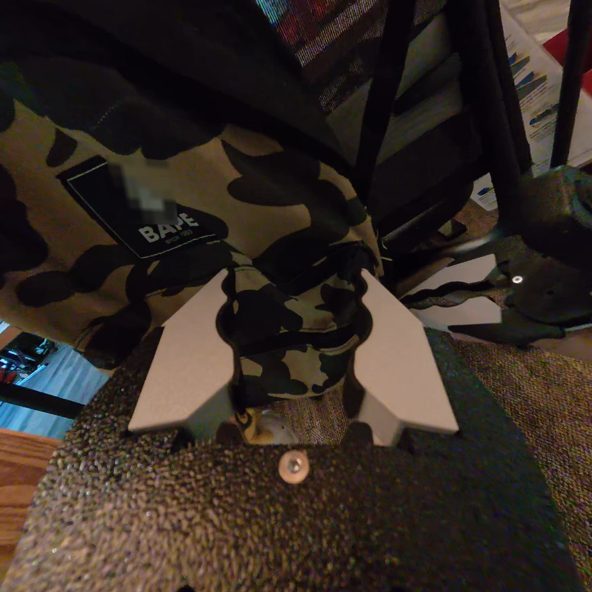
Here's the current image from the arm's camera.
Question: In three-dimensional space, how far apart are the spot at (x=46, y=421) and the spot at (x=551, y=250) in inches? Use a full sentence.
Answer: The actual distance between the spot at (x=46, y=421) and the spot at (x=551, y=250) is close to 127.2 inches.

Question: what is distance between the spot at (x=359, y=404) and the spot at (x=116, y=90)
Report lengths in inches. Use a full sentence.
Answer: distance from the spot at (x=359, y=404) to the spot at (x=116, y=90) is roughly 5.3 inches

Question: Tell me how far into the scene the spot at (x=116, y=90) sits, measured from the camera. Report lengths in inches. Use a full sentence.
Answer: The distance between the camera and the spot at (x=116, y=90) comes out to 3.5 inches.

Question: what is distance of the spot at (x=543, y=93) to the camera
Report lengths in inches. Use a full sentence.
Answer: The spot at (x=543, y=93) appears at a camera distance of 20.3 inches.

